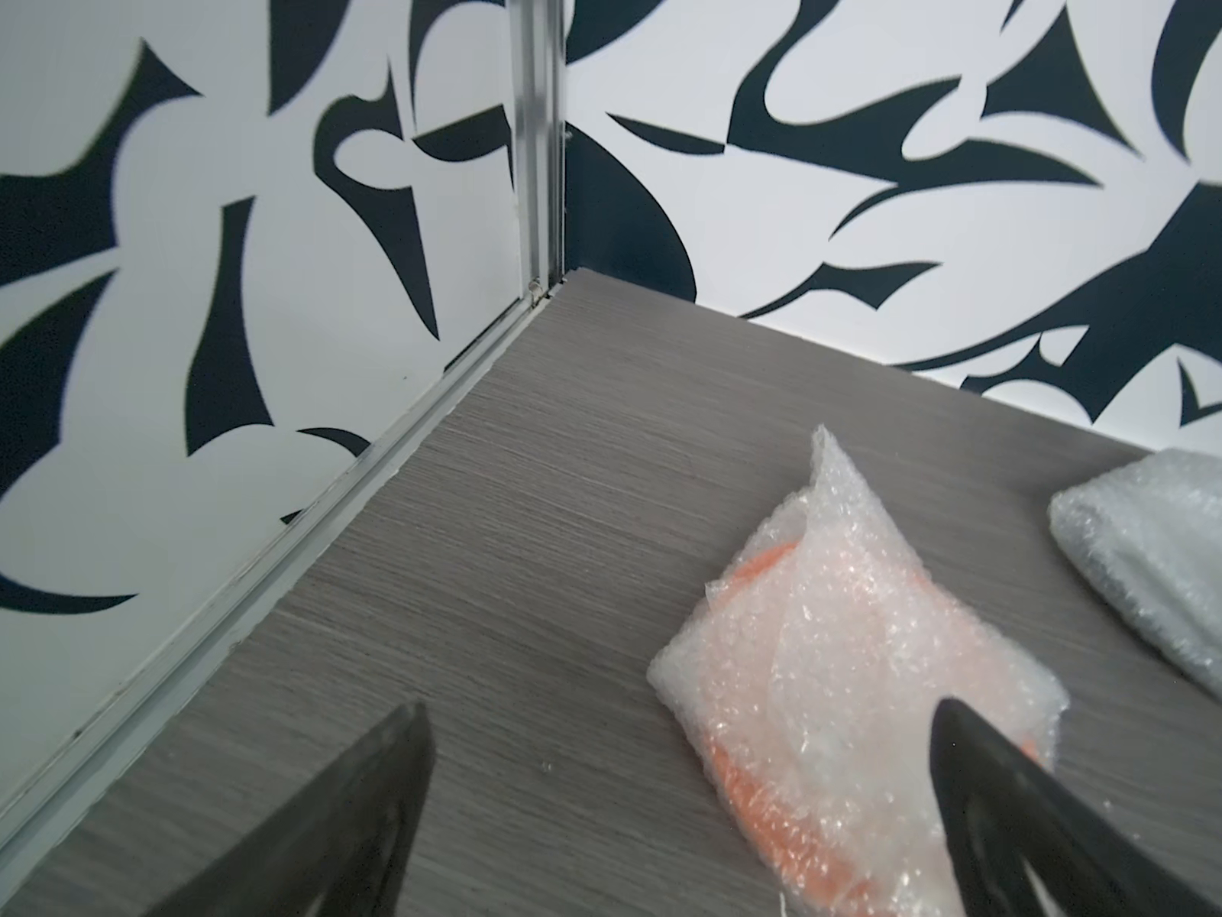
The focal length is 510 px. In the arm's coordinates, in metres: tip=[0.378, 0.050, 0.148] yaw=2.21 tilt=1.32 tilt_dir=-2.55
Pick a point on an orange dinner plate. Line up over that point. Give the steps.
Orange dinner plate: pixel (755, 795)
Going straight down, the gripper lands at: (601, 893)
Error right in the image ≈ 0.053 m
Error up in the image ≈ 0.024 m
Image right, in the arm's axes = (cos(yaw), sin(yaw)) = (cos(2.21), sin(2.21)) = (-0.597, 0.803)
Image up, in the arm's axes = (-sin(yaw), cos(yaw)) = (-0.803, -0.597)
Move = error right * image right + error up * image up = 0.053 * (-0.597, 0.803) + 0.024 * (-0.803, -0.597) = (-0.051, 0.028) m
New position = tip + move = (0.378, 0.050) + (-0.051, 0.028) = (0.327, 0.078) m
Distance to move = sqrt((-0.051)^2 + 0.028^2) = 0.058 m
Lined up before moving (within 0.02 m)? 0.058 >= 0.02, so no
